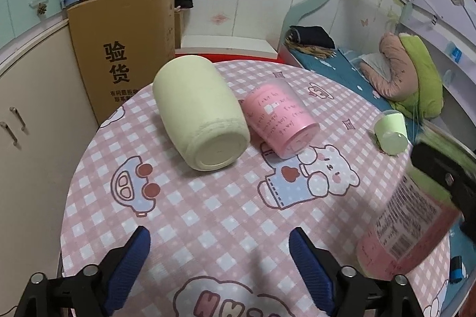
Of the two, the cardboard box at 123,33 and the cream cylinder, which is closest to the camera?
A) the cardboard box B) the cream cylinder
B)
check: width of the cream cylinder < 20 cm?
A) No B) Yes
B)
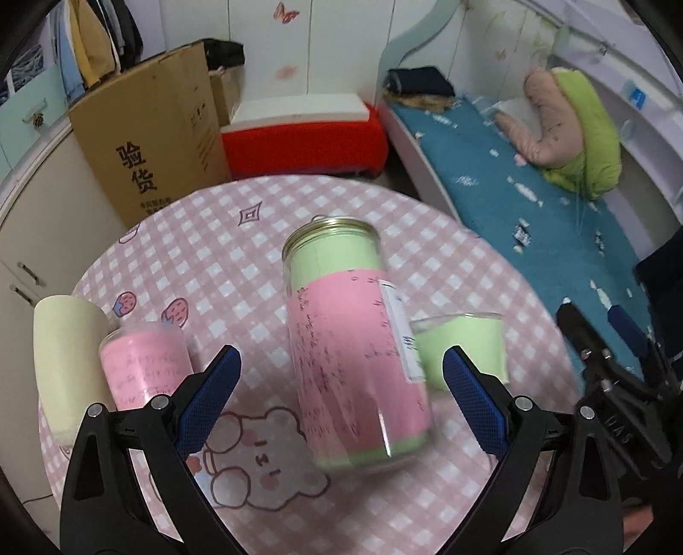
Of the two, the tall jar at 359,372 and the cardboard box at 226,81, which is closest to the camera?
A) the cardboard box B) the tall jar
B)
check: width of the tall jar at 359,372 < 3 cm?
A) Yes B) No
B)
